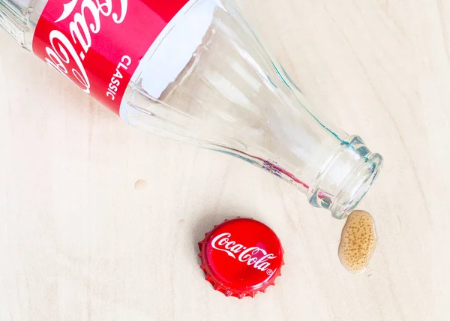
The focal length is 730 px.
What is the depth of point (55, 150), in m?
0.290
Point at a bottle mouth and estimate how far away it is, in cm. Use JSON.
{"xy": [345, 178], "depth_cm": 25.2}
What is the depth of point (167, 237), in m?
0.288
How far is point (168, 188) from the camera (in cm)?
29.0
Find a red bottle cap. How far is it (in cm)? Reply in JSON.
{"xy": [241, 257], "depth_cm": 28.3}
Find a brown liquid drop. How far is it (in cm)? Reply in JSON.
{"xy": [357, 241], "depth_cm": 29.1}
